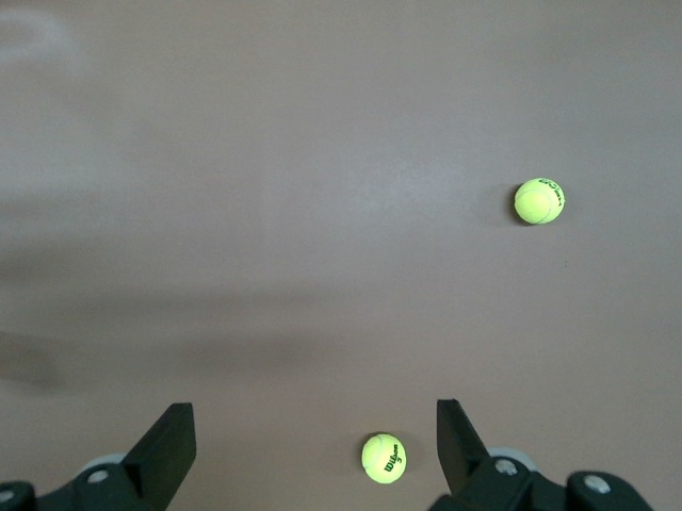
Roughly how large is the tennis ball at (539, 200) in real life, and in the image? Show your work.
Real size: about 6.4 cm
Endpoints: (539, 178), (539, 223)
Apparent size = 223 - 178 = 45 px
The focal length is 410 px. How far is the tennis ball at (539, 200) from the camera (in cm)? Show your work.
Depth = focal length * real size / apparent size = 410 * 6.4 / 45 = 58.3 cm
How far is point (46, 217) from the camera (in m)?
0.637
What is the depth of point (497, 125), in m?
0.624
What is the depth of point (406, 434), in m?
0.659
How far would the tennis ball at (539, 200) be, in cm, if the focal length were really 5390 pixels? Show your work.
Depth = focal length * real size / apparent size = 5390 * 6.4 / 45 = 766.6 cm
